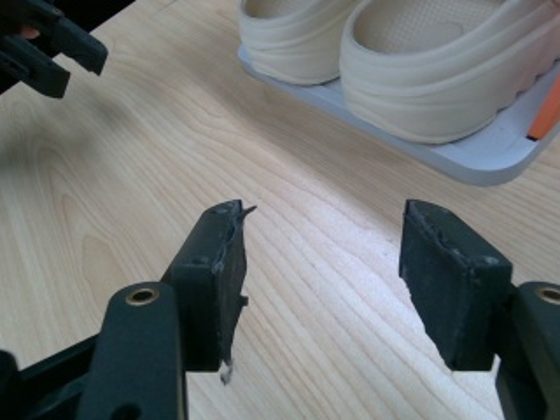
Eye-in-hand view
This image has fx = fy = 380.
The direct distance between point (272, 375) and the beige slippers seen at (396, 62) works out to 15.3 centimetres.
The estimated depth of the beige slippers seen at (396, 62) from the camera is 16.9 centimetres.
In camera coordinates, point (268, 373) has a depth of 17.4 centimetres.
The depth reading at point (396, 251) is 18.6 centimetres.
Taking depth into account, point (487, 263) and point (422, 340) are 10.4 centimetres apart.
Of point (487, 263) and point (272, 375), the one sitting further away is point (272, 375).
